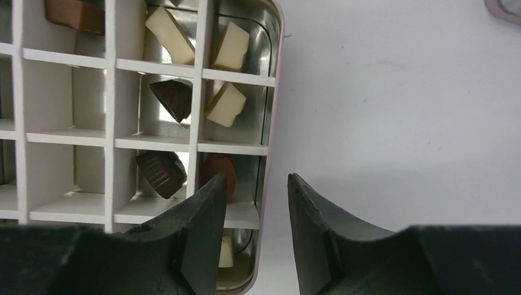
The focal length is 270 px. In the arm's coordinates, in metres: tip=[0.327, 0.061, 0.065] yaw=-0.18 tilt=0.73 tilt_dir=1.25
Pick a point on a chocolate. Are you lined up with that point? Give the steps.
Chocolate: pixel (172, 91)
Spot straight below the gripper: (248, 159)
Error right in the image ≈ -0.050 m
Error up in the image ≈ 0.049 m
Image right, in the arm's axes = (cos(yaw), sin(yaw)) = (cos(-0.18), sin(-0.18)) = (0.984, -0.179)
Image up, in the arm's axes = (-sin(yaw), cos(yaw)) = (0.179, 0.984)
Move = error right × image right + error up × image up = -0.050 × (0.984, -0.179) + 0.049 × (0.179, 0.984) = (-0.040, 0.057) m
New position = tip + move = (0.327, 0.061) + (-0.040, 0.057) = (0.287, 0.118) m
Distance to move = √((-0.040)² + 0.057²) = 0.070 m
Lined up (within 0.02 m)? 0.070 ≥ 0.02, so no
